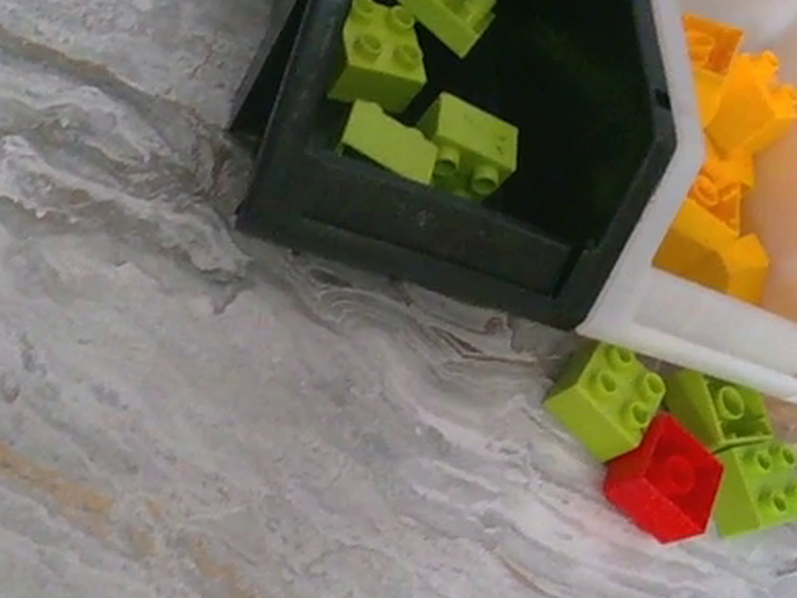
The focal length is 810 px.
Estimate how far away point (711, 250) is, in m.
0.317
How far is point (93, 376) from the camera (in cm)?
21.6
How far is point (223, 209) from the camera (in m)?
0.255
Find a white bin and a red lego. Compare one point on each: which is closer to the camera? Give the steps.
White bin: at (781, 291), depth ≈ 33.5 cm
Red lego: at (664, 477), depth ≈ 27.0 cm
Compare the depths: 27.0 < 33.5
Answer: red lego
